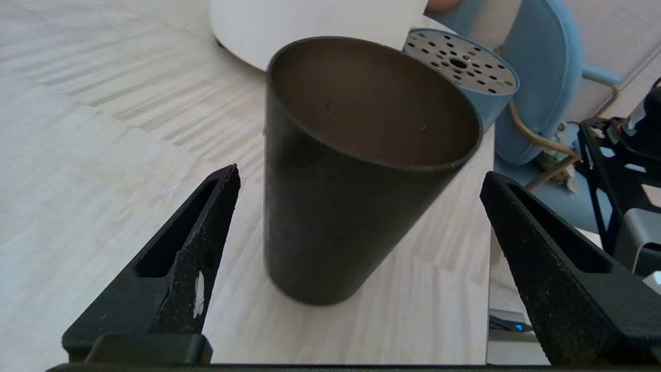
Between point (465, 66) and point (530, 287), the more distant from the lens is point (465, 66).
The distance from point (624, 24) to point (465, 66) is 111.7 centimetres.
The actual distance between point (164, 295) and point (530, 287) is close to 9.8 centimetres.
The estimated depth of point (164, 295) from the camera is 7.6 centimetres.
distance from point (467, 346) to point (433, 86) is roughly 14.7 centimetres
